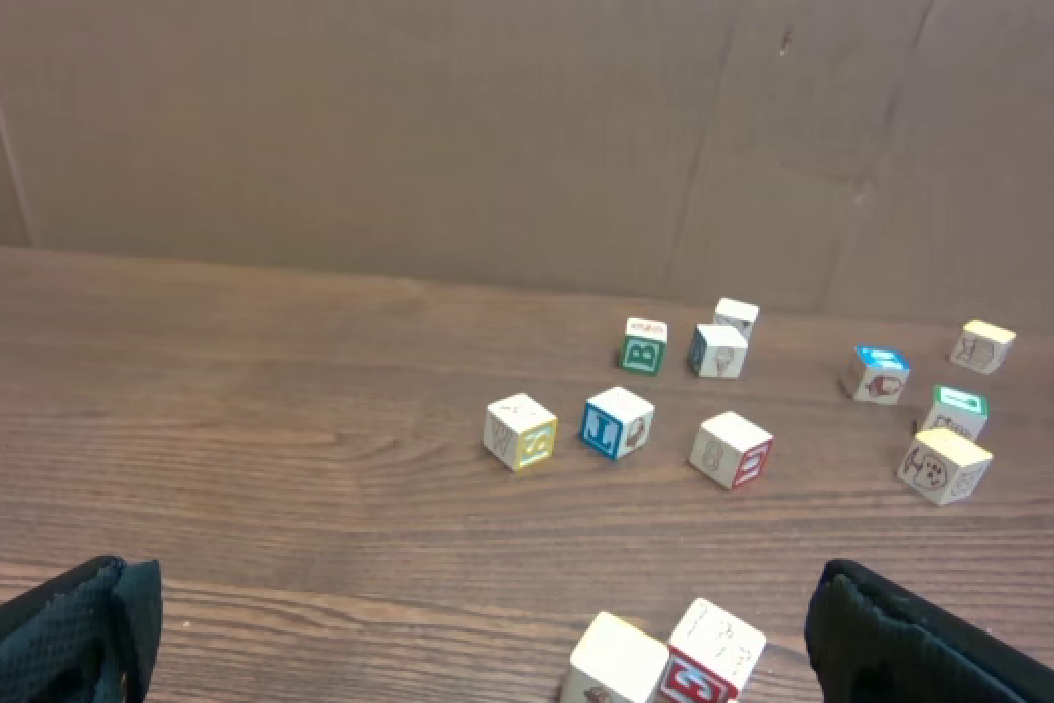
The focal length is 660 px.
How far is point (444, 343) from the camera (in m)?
0.52
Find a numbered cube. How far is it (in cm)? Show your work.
Location: (621, 655)
Edges: (571, 660), (655, 689)
Size in pixels = sqrt((655 - 571)^2 + (689 - 660)^2) = 89 px
Physical size ≈ 3.1 cm
Depth = focal length * physical size / size in pixels = 660 * 3.1 / 89 = 23.0 cm
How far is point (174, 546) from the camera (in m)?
0.32
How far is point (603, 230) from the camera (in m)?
0.60
